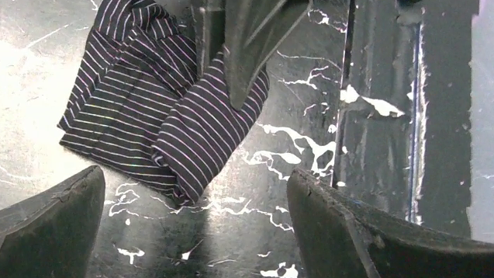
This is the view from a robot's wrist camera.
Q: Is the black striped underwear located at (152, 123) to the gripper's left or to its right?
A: left
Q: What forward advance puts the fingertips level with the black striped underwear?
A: 6.2 cm
